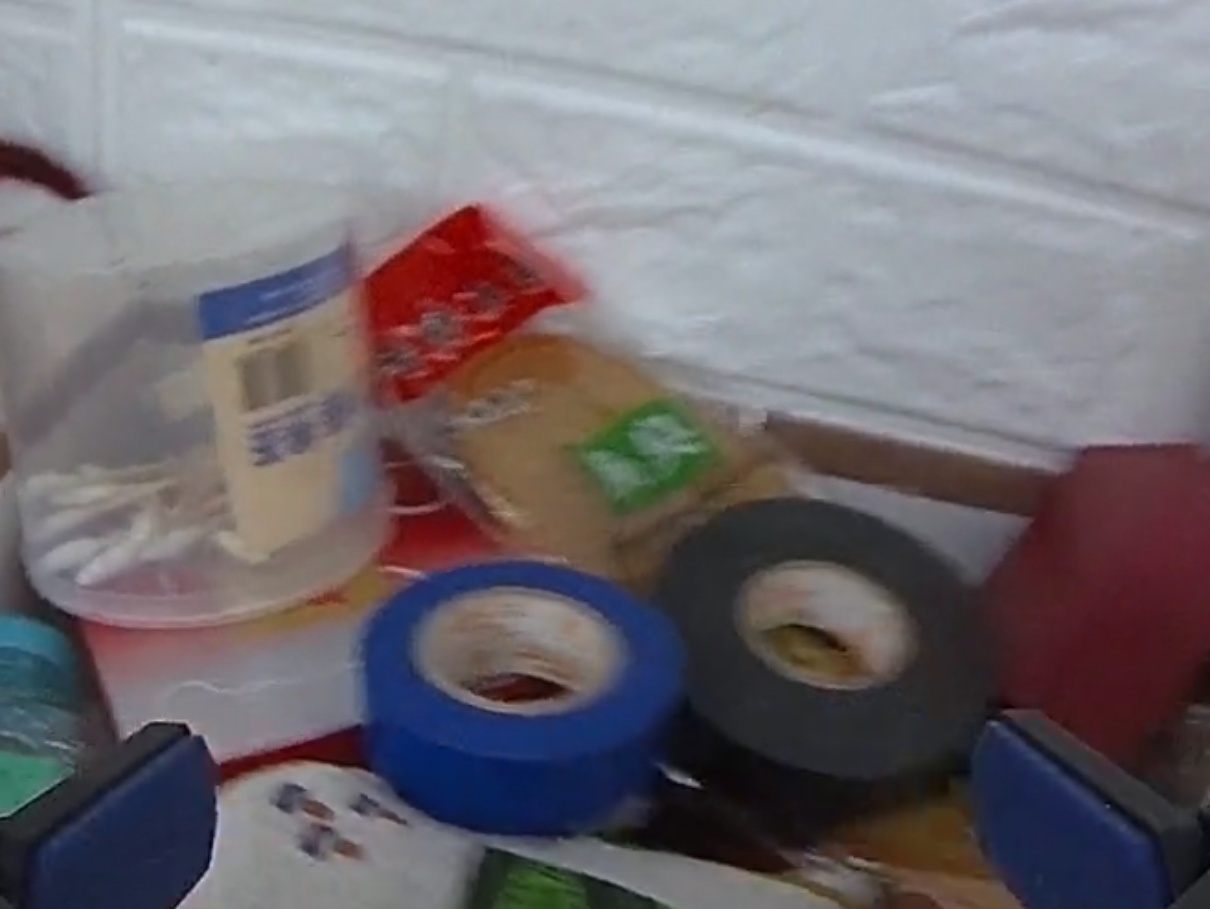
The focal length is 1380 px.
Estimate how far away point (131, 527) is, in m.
0.29
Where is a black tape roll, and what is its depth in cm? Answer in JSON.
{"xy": [835, 641], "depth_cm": 28.9}
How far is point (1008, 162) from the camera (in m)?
0.32
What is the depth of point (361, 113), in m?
0.35
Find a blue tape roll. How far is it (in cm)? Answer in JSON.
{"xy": [499, 766], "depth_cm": 22.1}
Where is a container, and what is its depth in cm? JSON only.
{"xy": [181, 343], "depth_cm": 27.1}
